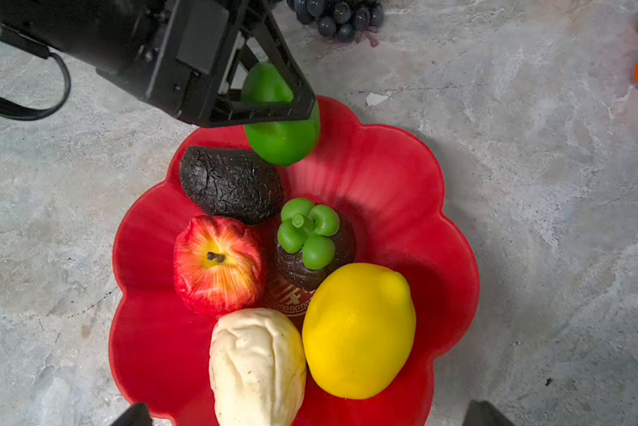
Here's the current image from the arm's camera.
To place the red scalloped fruit bowl at pixel x=372, y=172 at the dark avocado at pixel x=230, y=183, the robot would have to move it horizontally to the left in the image.
Left/right direction to push the dark avocado to the yellow lemon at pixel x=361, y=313: right.
Along the image's vertical axis, the red scalloped fruit bowl at pixel x=372, y=172 is displaced from the yellow lemon in this direction: up.
Looking at the image, the dark avocado is positioned relative to the yellow lemon in this vertical direction: up.
